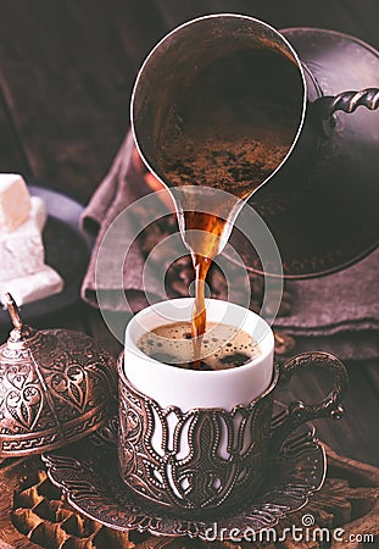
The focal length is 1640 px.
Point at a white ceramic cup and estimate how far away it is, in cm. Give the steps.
Pixel: (195, 380)
Opposite edges: (124, 354), (272, 365)
Size in pixels = sqrt((272 - 124)^2 + (365 - 354)^2) = 148 px
True size ≈ 6.0 cm
Depth = focal length * true size / size in pixels = 1640 * 6.0 / 148 = 66.5 cm
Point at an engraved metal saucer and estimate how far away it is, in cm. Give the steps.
Pixel: (140, 516)
Opposite edges: (53, 482), (318, 487)
Size in pixels = sqrt((318 - 53)^2 + (487 - 482)^2) = 265 px
True size ≈ 11.3 cm
Depth = focal length * true size / size in pixels = 1640 * 11.3 / 265 = 69.9 cm
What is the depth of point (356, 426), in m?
0.797
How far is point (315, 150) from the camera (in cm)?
73.8
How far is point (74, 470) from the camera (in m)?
0.701
